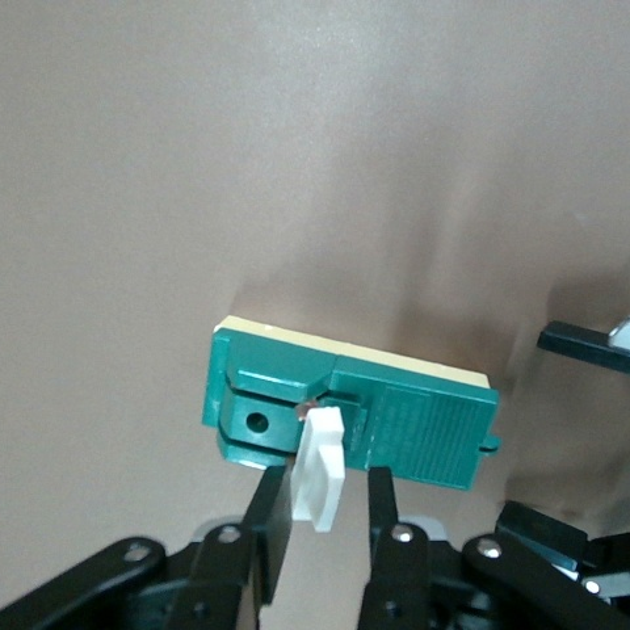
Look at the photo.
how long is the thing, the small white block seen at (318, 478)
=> 3.8 cm
